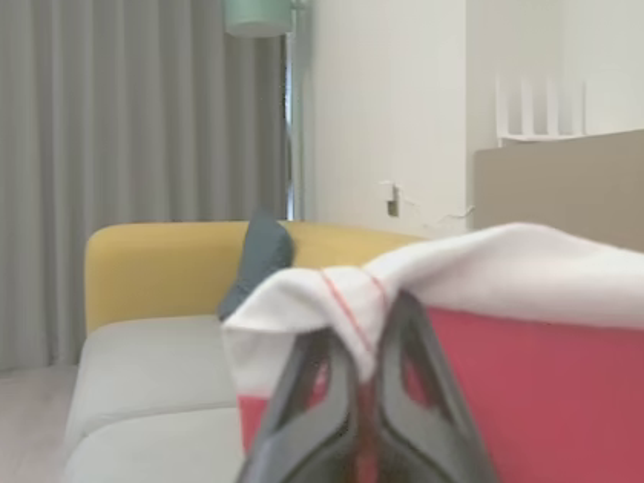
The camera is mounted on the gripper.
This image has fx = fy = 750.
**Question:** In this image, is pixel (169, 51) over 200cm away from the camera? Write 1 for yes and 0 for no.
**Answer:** 1

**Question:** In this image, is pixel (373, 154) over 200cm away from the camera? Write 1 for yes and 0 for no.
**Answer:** 1

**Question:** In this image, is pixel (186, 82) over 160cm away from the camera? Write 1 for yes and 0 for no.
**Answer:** 1

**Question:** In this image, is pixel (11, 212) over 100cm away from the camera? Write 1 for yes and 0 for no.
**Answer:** 1

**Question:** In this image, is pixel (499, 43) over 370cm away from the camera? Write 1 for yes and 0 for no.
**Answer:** 0

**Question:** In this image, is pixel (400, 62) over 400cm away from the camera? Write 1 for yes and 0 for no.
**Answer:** 0

